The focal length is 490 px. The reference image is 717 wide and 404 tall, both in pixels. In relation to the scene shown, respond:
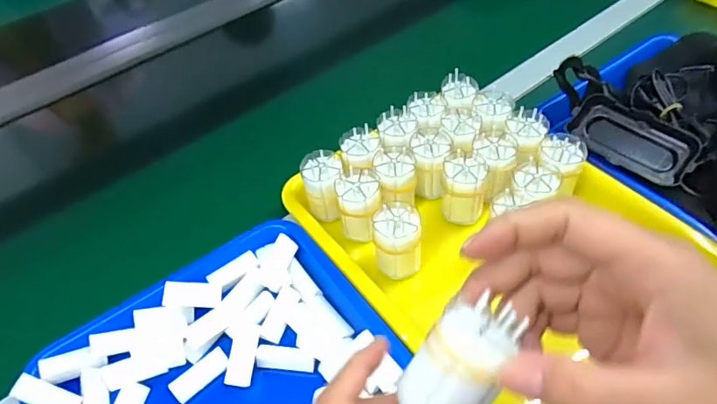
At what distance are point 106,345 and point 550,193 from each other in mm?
380

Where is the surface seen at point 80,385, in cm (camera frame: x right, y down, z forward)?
(-21.6, 14.2, 37.9)

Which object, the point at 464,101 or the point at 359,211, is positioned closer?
the point at 359,211

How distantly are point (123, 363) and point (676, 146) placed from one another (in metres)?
0.504

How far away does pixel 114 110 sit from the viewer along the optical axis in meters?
1.516

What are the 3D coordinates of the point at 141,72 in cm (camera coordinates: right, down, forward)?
(-66.5, -39.7, 149.2)

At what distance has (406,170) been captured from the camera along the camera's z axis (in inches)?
17.02

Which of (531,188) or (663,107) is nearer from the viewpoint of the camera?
(531,188)

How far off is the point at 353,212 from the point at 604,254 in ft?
0.778

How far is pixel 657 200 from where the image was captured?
427 millimetres

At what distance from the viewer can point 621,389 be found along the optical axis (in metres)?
0.183

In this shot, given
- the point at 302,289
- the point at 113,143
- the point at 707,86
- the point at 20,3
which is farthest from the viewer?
the point at 113,143

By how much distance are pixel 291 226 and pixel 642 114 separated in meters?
0.344

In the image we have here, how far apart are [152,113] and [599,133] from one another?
1.448 metres

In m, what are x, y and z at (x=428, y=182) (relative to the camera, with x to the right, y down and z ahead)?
(0.067, -0.019, 0.471)

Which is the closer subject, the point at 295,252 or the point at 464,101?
the point at 295,252

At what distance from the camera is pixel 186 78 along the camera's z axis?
1.596 m

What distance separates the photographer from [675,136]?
0.437m

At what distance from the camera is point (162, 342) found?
1.279 ft

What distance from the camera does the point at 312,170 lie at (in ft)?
1.430

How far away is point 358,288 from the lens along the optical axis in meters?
0.401

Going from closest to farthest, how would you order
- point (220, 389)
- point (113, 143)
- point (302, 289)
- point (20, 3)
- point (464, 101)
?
point (220, 389) → point (302, 289) → point (464, 101) → point (20, 3) → point (113, 143)

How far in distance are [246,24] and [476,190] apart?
1.386m
